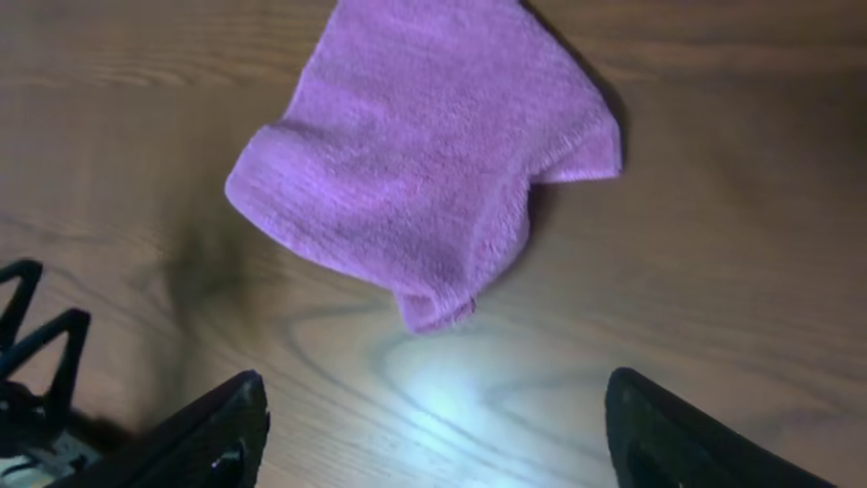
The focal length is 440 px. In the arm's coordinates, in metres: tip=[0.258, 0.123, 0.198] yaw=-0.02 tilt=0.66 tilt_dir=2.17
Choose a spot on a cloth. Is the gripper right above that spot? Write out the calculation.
Cloth: at (447, 113)
Going straight down, the gripper lands at: (564, 324)
Gap right in the picture ≈ -0.081 m
Gap up in the picture ≈ 0.153 m
Picture right, in the arm's axes = (cos(yaw), sin(yaw)) = (cos(-0.02), sin(-0.02)) = (1.000, -0.020)
Picture up, in the arm's axes = (-sin(yaw), cos(yaw)) = (0.020, 1.000)
Move = gap right × picture right + gap up × picture up = -0.081 × (1.000, -0.020) + 0.153 × (0.020, 1.000) = (-0.078, 0.155) m
Goal = tip + move = (0.258, 0.123) + (-0.078, 0.155) = (0.180, 0.278) m
Distance to move = √((-0.078)² + 0.155²) = 0.174 m
Lined up (within 0.02 m)? 0.174 ≥ 0.02, so no
